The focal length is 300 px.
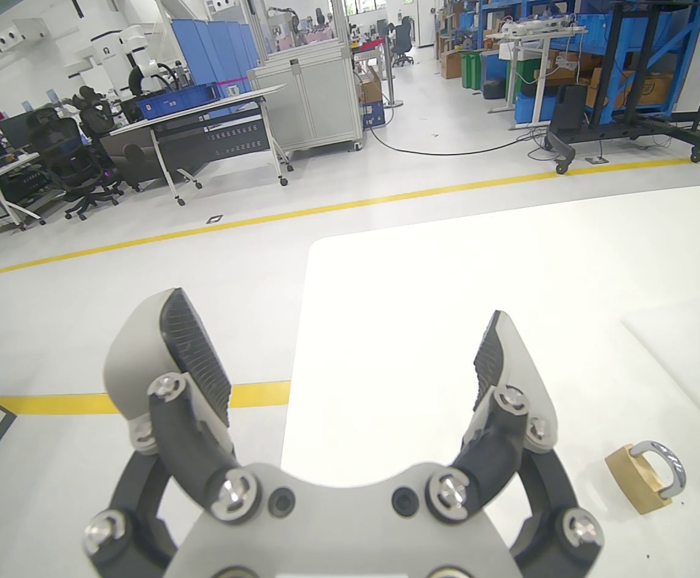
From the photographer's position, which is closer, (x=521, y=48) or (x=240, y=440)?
(x=240, y=440)

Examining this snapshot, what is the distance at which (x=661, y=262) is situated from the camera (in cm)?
35.5

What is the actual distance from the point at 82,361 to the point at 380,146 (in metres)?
2.917

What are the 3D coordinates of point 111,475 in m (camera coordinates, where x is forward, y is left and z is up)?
(1.001, 0.883, -0.688)

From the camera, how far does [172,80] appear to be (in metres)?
3.342

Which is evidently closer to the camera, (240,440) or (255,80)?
(240,440)

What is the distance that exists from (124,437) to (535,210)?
5.058 feet

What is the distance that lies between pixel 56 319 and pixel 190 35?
18.986ft

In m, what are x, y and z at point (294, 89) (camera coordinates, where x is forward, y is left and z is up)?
(2.768, 0.522, 1.880)

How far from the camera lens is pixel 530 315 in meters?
0.338

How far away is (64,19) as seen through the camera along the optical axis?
4.385 m

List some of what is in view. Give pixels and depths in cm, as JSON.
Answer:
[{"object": "lock", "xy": [642, 481], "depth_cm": 18.5}]

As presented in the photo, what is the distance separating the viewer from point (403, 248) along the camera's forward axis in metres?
0.463

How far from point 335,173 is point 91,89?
2.895m

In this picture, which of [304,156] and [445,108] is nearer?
[304,156]

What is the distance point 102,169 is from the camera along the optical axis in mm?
3270

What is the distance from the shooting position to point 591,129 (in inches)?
79.05

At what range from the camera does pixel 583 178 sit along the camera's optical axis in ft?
6.028
